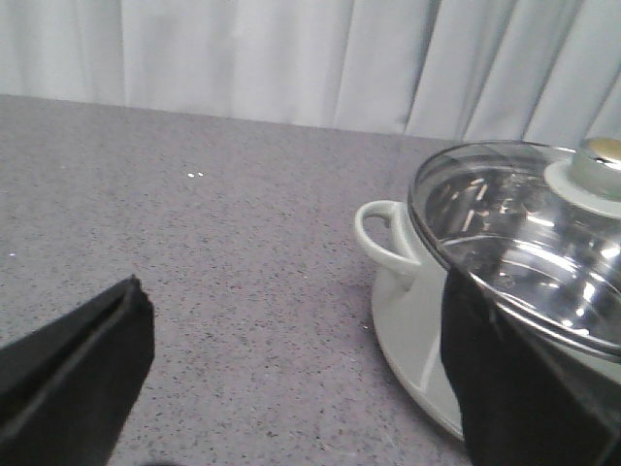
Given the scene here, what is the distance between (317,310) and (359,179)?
0.247 meters

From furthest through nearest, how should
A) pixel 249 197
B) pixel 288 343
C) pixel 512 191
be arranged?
pixel 249 197
pixel 512 191
pixel 288 343

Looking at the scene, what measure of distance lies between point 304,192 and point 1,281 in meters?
0.323

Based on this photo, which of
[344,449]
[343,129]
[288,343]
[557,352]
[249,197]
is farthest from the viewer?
[343,129]

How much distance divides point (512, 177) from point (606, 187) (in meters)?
0.137

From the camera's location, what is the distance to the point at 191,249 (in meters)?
0.477

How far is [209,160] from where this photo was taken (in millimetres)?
629

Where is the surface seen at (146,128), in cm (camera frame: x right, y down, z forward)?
(-23.6, -11.8, 68.3)

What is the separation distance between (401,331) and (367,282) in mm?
133

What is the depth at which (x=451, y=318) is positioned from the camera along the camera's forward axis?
0.108 metres

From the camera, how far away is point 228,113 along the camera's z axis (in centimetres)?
74.2

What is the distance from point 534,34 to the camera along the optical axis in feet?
2.223

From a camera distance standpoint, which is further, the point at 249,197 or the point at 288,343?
the point at 249,197

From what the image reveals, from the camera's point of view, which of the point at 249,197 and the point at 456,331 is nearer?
the point at 456,331

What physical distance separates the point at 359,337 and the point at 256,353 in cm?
8.8

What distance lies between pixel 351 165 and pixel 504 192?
259mm

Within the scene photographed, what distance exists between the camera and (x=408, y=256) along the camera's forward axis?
314 mm

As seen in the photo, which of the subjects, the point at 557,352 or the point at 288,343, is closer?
the point at 557,352

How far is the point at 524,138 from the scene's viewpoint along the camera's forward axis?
30.55 inches

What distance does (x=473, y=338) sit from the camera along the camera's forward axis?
0.317 ft

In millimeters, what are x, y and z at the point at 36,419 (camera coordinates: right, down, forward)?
(-38, 29, 67)

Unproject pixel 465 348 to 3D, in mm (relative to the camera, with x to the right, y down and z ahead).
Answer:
(32, 28, 100)

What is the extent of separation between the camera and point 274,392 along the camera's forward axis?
35.5 centimetres
